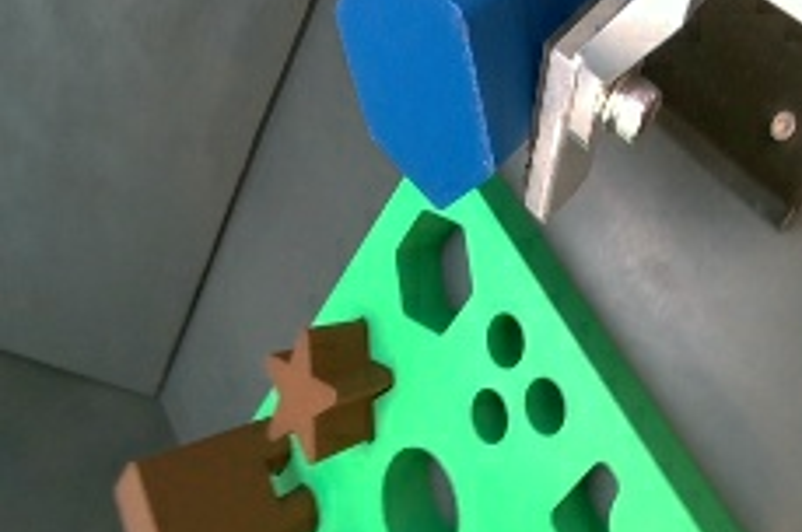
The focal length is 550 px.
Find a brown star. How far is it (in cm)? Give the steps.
Location: (327, 386)
Endpoints: (279, 410), (379, 368)
Apparent size = sqrt((379 - 279)^2 + (410 - 368)^2) = 108 px
True size ≈ 5.8 cm
Depth = focal length * true size / apparent size = 550 * 5.8 / 108 = 29.5 cm
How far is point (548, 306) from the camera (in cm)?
27.4
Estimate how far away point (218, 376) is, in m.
0.482
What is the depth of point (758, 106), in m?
0.266
